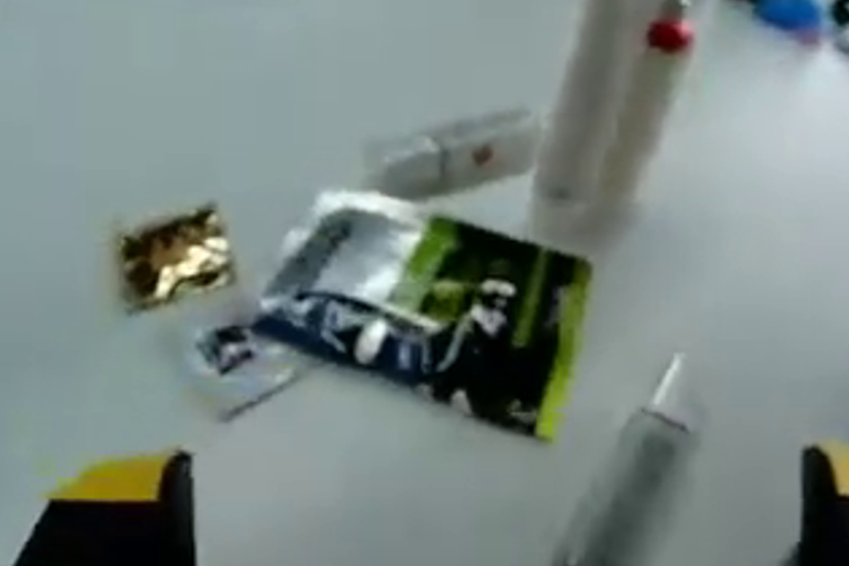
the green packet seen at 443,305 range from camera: 28 cm.
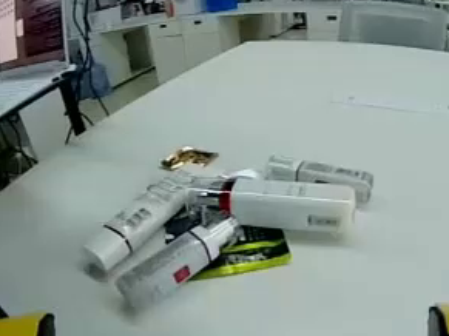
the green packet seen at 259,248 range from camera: 29 cm.
